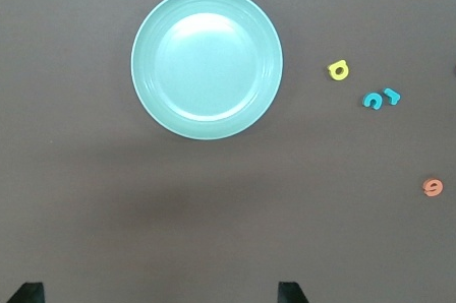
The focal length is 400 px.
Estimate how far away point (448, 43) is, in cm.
53.9
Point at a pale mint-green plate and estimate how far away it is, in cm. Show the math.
Position in the image: (208, 63)
Endpoints: (131, 63), (282, 63)
Apparent span = 282 - 131 = 151 px
True span ≈ 19.7 cm
Depth = focal length * true span / apparent span = 400 * 19.7 / 151 = 52.2 cm
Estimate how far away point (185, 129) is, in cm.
54.1
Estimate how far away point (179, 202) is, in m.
0.58
